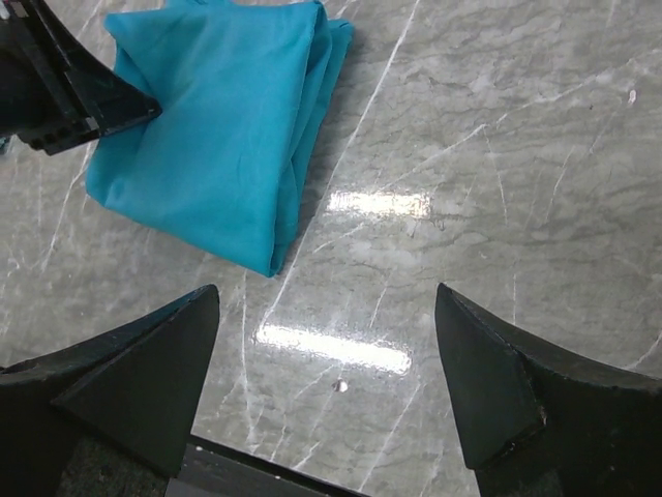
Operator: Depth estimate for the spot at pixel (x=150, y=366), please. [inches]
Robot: Roughly 3.8 inches
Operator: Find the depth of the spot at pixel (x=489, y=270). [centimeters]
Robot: Roughly 26.3 centimeters
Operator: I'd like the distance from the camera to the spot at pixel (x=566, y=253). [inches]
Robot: Roughly 9.7 inches
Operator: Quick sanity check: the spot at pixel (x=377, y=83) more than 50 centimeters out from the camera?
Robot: No
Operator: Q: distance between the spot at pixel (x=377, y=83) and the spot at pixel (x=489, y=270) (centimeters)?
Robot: Roughly 15.9 centimeters
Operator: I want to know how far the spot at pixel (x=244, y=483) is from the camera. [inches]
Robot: Roughly 12.9 inches
